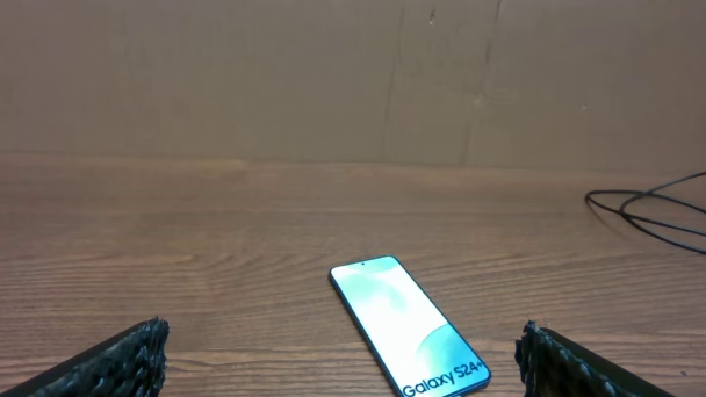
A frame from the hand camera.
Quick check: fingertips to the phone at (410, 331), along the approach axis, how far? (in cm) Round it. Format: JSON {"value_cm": 16}
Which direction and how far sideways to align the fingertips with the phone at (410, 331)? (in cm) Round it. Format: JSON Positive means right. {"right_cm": 5}
